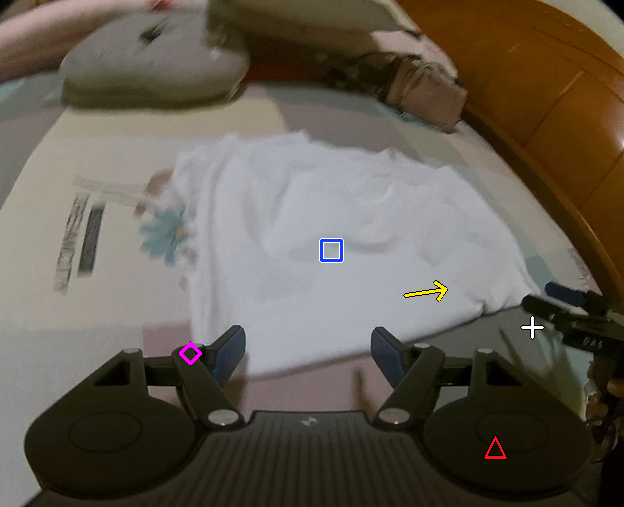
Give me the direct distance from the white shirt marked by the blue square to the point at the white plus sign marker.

about 27.9 centimetres

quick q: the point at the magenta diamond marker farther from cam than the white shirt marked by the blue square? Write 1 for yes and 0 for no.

0

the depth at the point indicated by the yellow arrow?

about 25.8 centimetres

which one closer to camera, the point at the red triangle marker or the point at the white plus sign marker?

the point at the red triangle marker

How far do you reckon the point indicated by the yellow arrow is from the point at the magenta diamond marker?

about 24.0 centimetres

